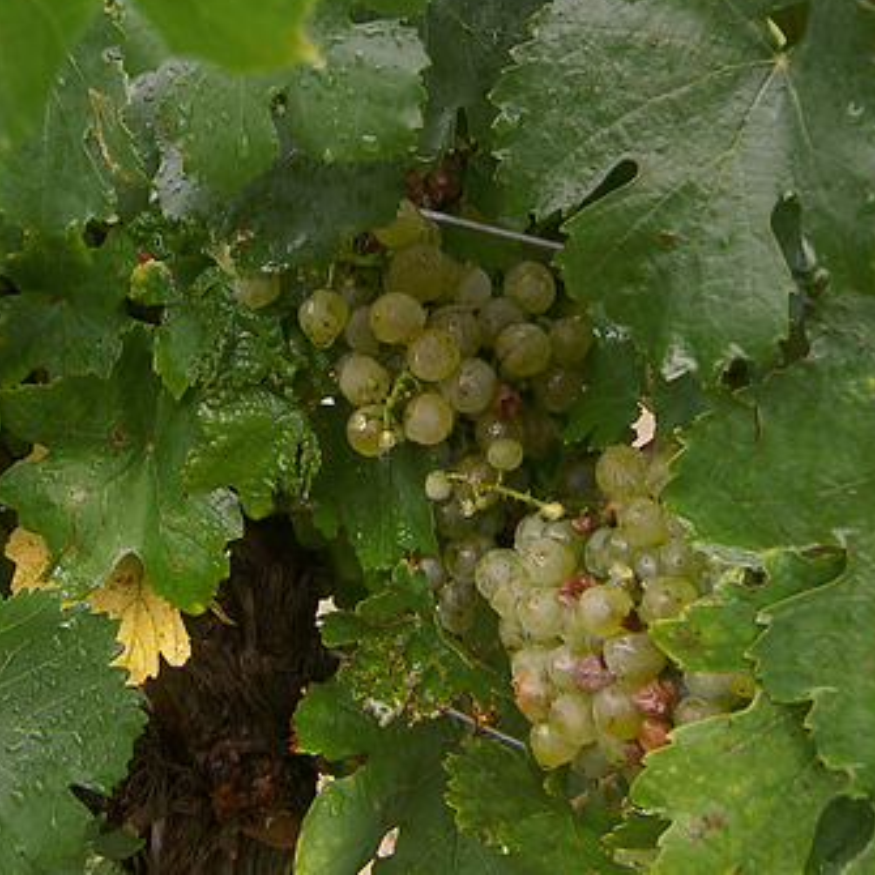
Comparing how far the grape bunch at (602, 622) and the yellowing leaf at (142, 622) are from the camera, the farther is the yellowing leaf.
